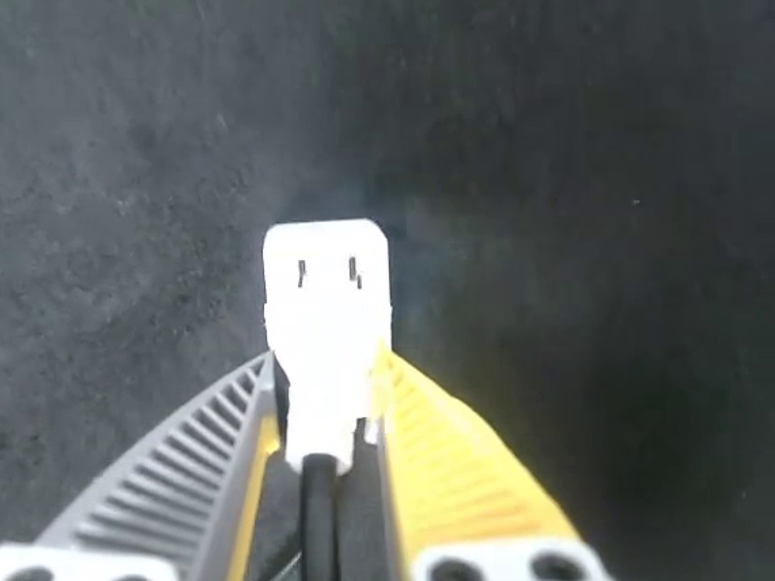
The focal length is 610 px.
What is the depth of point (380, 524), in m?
0.186
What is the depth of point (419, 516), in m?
0.084
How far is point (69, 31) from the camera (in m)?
0.147
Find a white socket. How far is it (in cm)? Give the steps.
Pixel: (327, 282)
Opposite edges: (325, 221), (331, 456)
Size in pixels = √((331 - 325)² + (456 - 221)²) = 235 px
True size ≈ 5.1 cm
Distance from the camera = focal length · true size / size in pixels = 610 · 5.1 / 235 = 13.2 cm
